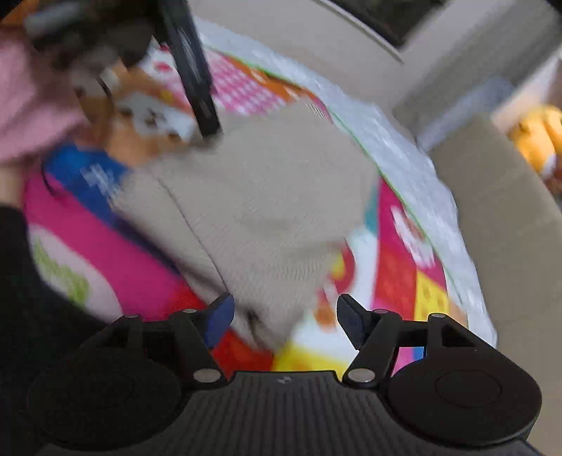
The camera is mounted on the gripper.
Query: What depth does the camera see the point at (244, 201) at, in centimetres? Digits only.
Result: 21.8
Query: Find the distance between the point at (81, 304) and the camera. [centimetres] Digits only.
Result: 14.1
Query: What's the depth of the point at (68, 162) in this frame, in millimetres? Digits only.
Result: 175
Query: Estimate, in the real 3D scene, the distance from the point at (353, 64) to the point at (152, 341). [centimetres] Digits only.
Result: 178.5
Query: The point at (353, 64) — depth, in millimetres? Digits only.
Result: 1365
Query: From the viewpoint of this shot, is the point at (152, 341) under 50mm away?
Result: No.
